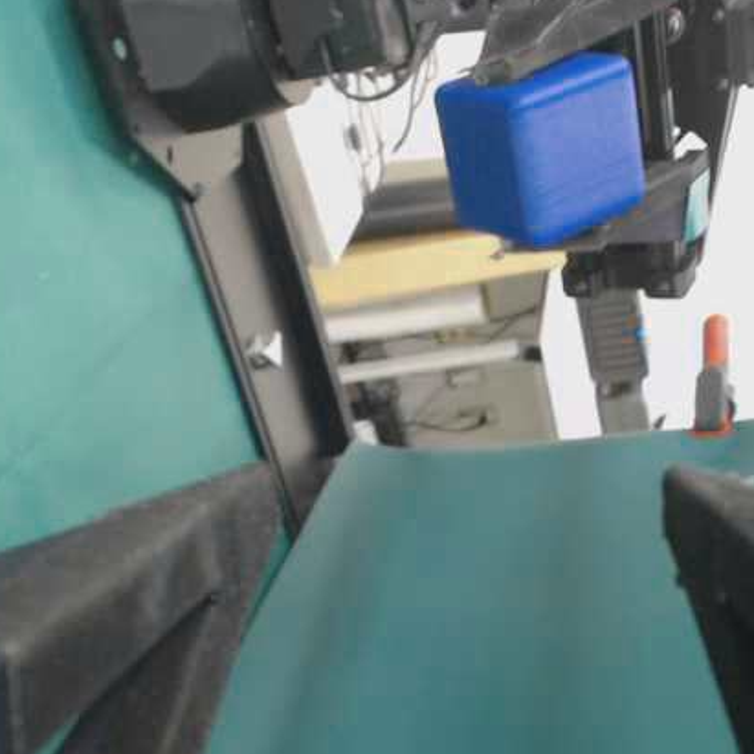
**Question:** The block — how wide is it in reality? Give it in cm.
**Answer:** About 5.2 centimetres across.

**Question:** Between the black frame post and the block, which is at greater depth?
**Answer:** The black frame post, I'd say.

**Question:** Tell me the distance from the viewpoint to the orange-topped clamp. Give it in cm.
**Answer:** It's about 91.8 centimetres away.

